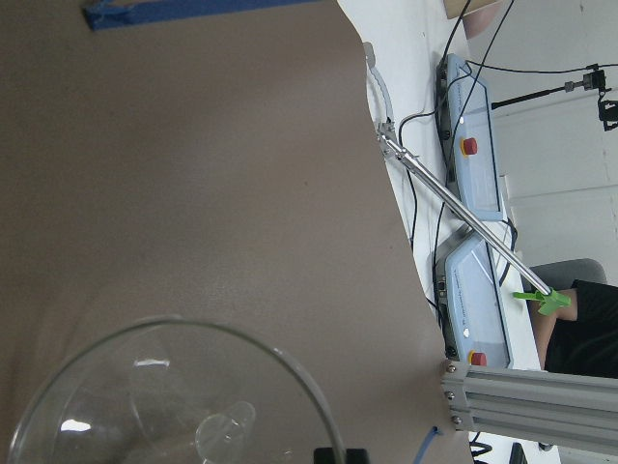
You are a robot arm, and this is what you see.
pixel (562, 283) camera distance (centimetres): 158.2
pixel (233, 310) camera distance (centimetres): 25.6
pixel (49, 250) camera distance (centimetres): 18.3
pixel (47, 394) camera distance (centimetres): 17.9
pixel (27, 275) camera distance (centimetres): 17.6
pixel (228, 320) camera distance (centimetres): 25.3
